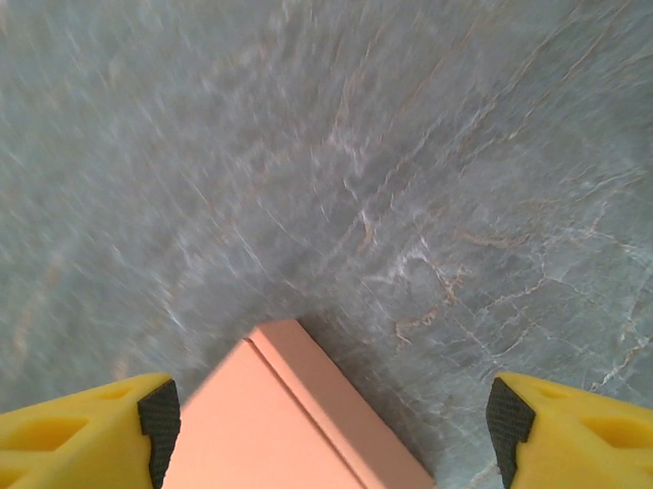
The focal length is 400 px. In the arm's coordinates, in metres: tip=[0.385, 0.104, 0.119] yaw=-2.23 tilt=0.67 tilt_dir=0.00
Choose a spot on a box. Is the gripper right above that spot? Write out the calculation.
Box: at (291, 423)
Spot straight below the gripper: (427, 328)
Offset right in the image ≈ -0.048 m
Offset up in the image ≈ -0.036 m
Image right, in the arm's axes = (cos(yaw), sin(yaw)) = (cos(-2.23), sin(-2.23)) = (-0.612, -0.790)
Image up, in the arm's axes = (-sin(yaw), cos(yaw)) = (0.790, -0.612)
Move = offset right · image right + offset up · image up = -0.048 · (-0.612, -0.790) + (-0.036) · (0.790, -0.612) = (0.001, 0.060) m
Goal = tip + move = (0.385, 0.104) + (0.001, 0.060) = (0.386, 0.164) m
Distance to move = √(0.001² + 0.060²) = 0.060 m
Lined up (within 0.02 m)? 0.060 ≥ 0.02, so no
